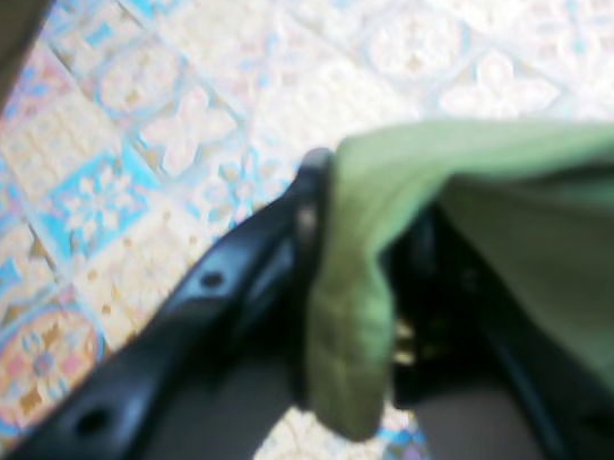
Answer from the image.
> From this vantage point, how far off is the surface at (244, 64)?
54.0 centimetres.
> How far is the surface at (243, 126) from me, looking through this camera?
50.1 centimetres.
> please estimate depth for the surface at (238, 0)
59.5 centimetres.
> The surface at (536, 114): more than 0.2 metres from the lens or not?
Yes.
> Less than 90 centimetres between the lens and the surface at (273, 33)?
Yes.
